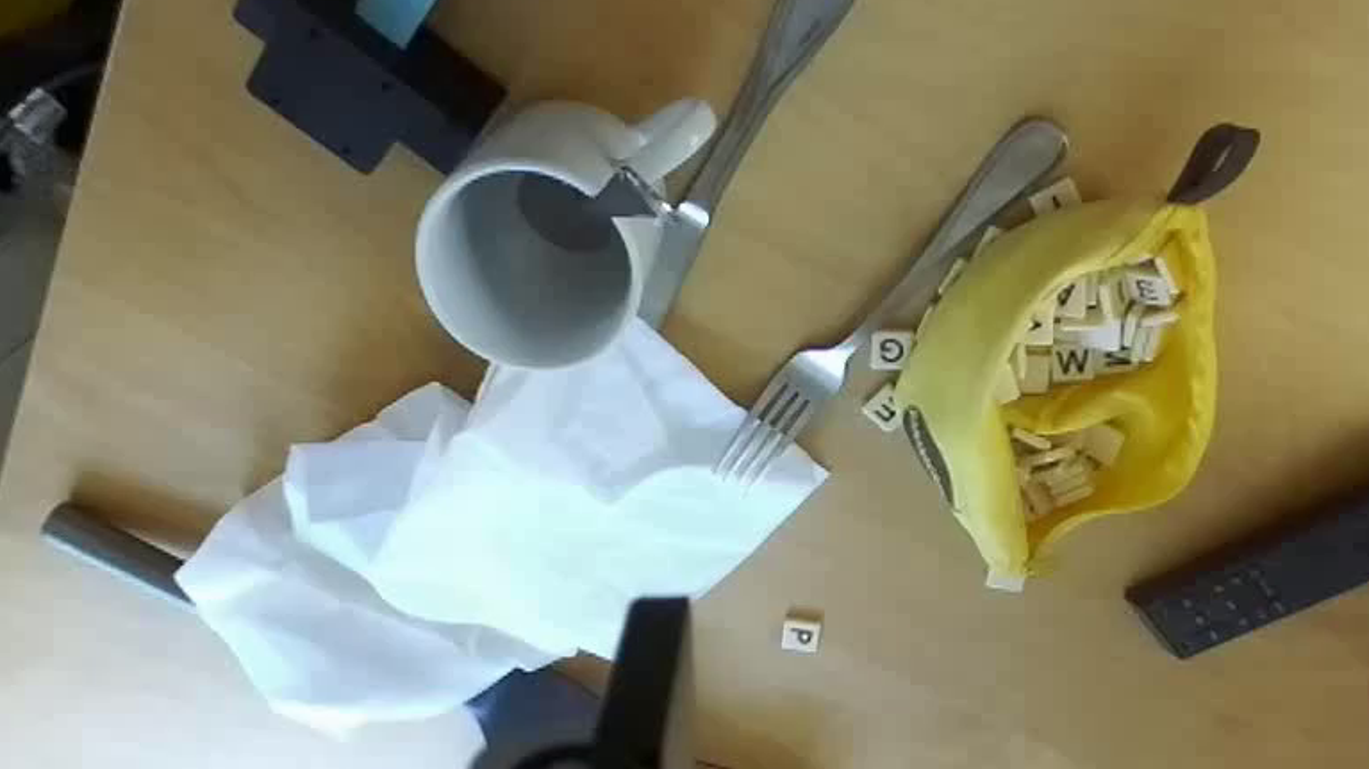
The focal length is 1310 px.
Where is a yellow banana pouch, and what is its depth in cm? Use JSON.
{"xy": [1118, 232], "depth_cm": 50.6}
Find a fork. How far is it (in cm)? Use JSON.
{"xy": [1030, 152], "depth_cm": 53.7}
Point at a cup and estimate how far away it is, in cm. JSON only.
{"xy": [531, 250], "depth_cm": 54.4}
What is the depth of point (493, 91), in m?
0.537
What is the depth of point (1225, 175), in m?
0.492
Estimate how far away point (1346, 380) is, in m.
0.589
